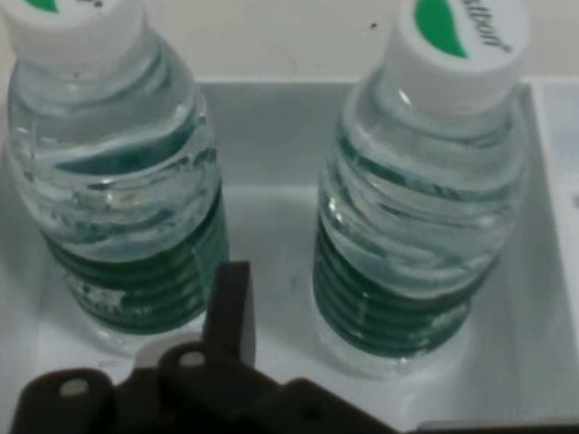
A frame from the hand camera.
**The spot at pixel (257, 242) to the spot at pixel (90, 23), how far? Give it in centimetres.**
19.0 cm

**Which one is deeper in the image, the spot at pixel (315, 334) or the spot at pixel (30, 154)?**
The spot at pixel (315, 334)

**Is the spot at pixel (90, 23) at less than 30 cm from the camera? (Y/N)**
Y

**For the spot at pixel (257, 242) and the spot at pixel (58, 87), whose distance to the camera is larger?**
The spot at pixel (257, 242)

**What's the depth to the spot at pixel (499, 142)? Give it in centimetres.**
23.1 cm

